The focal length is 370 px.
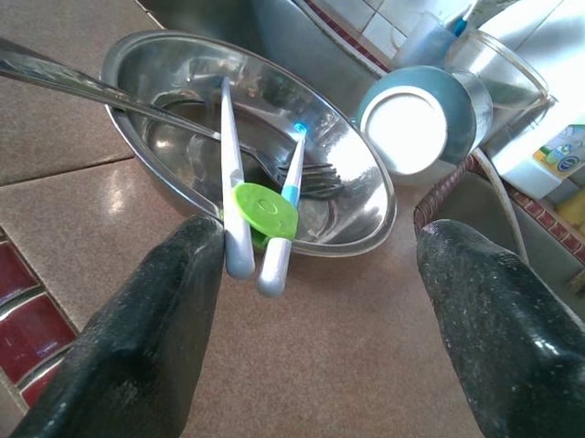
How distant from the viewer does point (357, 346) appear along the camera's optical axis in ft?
0.500

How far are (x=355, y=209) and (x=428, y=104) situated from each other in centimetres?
8.3

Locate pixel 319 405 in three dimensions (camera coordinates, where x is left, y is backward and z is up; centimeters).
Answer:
(-0.9, -12.6, -6.5)

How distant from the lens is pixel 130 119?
13.0cm

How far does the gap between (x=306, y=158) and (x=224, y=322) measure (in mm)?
120

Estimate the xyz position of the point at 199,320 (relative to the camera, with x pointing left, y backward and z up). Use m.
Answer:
(0.020, -0.077, -0.022)

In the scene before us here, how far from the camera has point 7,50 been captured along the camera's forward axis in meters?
0.099

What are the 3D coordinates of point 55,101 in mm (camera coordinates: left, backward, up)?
(99, -153, 48)

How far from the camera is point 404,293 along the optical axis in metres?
0.193

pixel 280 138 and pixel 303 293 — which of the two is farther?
pixel 280 138

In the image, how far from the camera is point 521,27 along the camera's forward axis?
0.461m

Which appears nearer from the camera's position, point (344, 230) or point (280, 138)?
point (344, 230)

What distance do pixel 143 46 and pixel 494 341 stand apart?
17.3 centimetres

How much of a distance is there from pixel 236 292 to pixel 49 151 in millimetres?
87

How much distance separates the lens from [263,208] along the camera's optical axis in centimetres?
11.8

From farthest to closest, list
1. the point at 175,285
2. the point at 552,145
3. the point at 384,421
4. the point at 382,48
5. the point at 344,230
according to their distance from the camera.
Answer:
1. the point at 382,48
2. the point at 552,145
3. the point at 344,230
4. the point at 384,421
5. the point at 175,285

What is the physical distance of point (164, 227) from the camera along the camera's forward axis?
0.141 metres

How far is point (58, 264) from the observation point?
11.2cm

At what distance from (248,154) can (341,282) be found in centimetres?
7.5

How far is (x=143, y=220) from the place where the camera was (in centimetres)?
13.8

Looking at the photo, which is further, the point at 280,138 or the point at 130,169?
the point at 280,138

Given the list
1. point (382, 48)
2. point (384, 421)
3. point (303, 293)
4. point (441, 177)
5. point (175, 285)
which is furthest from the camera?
point (382, 48)

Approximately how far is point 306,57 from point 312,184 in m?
0.381
